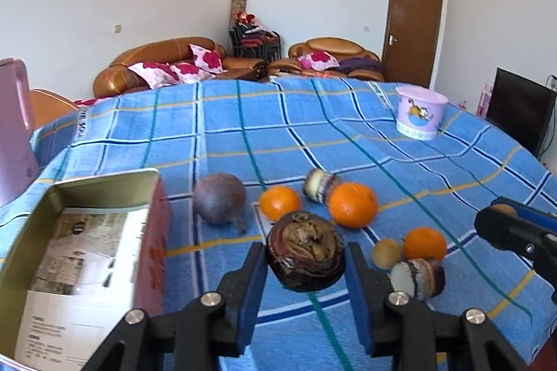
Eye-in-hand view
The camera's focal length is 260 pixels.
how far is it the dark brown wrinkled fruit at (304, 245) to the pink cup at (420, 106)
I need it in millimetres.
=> Roughly 407 millimetres in a straight line.
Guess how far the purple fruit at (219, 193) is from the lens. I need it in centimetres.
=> 21.2 centimetres or so.
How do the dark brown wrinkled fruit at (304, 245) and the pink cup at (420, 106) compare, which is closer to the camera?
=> the dark brown wrinkled fruit
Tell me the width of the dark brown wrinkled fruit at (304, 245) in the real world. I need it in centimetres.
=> 3.4 centimetres
